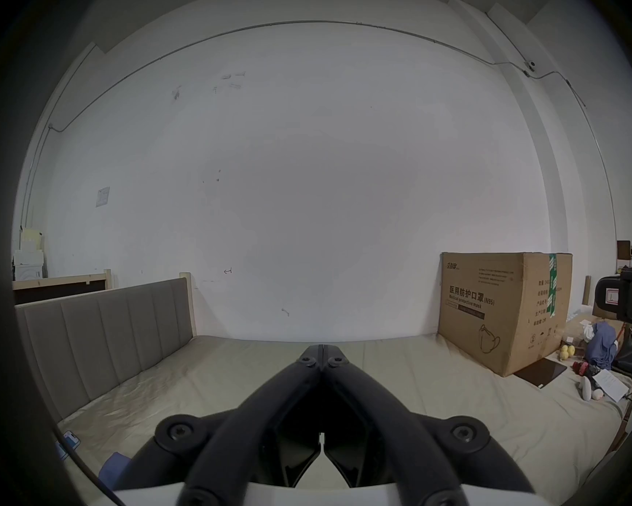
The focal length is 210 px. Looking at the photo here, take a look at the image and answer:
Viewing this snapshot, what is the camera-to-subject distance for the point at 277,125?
1.112 m

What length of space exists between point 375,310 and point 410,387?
1.759ft

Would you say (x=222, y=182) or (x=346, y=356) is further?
(x=222, y=182)

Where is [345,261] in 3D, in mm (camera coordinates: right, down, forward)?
(158, 44, 1101)

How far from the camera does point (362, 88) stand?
1109 mm

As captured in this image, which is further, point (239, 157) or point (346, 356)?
point (239, 157)

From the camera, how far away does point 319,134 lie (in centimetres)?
110.9

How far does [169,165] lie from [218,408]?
1445 millimetres

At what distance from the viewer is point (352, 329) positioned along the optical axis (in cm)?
109.6

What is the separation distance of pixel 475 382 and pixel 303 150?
1398mm

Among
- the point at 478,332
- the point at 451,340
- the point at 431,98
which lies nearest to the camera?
the point at 478,332

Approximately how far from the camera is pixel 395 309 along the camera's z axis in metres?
1.096

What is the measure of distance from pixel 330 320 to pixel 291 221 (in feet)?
1.922

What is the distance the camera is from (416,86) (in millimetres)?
1100

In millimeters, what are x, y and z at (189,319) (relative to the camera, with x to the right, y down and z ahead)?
(-748, 385, 1035)

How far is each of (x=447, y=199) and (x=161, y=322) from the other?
172.1 cm

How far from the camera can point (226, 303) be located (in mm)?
1106

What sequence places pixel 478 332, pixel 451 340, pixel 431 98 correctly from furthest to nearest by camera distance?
pixel 431 98
pixel 451 340
pixel 478 332

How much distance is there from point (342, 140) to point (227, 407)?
4.522 ft

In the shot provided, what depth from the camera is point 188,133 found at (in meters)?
1.118

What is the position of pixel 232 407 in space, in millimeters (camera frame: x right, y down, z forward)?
(-269, 483, 498)

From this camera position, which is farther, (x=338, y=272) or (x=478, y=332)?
(x=338, y=272)

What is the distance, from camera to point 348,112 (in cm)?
110.8
